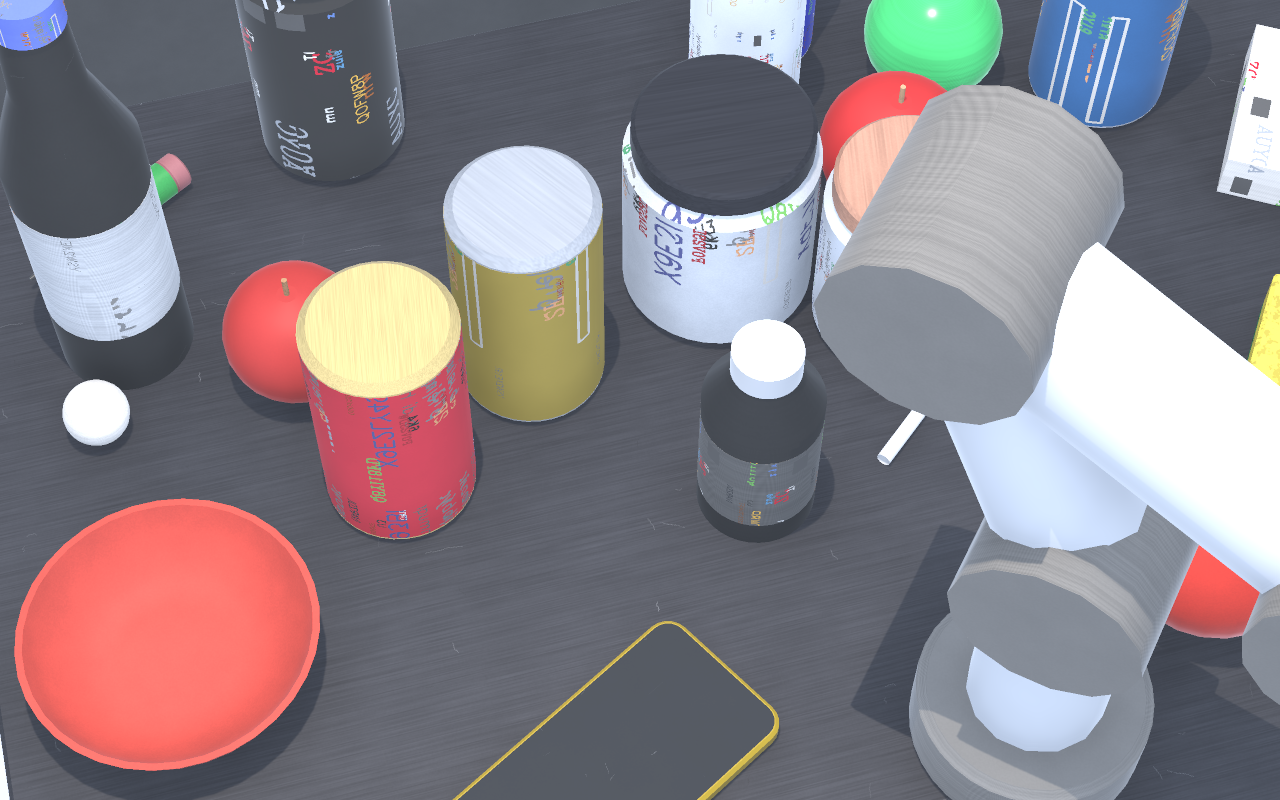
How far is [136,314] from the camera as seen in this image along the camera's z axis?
101.7 cm

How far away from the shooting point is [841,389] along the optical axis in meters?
1.06

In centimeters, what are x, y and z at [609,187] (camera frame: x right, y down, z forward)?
(-1.5, -10.2, 112.3)

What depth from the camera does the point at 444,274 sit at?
1095 millimetres

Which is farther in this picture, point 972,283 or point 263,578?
point 263,578

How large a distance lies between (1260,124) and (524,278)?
15.19 inches

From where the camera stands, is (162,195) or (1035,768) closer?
(1035,768)

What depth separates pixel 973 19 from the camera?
1104 mm

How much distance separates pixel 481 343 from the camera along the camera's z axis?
3.296 ft

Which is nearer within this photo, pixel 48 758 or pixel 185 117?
pixel 48 758

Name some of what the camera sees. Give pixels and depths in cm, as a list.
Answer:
- bowl [167, 634]: 98.8 cm
- can [528, 280]: 95.5 cm

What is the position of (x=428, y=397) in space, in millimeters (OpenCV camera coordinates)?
(-84, -1, 931)

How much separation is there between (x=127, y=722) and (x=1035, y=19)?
0.57 m

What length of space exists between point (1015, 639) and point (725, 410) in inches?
6.81

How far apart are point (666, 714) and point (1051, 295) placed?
1.057 ft

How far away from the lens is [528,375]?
1014mm

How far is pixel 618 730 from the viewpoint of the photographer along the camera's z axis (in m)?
0.96

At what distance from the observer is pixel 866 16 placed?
1.13 m
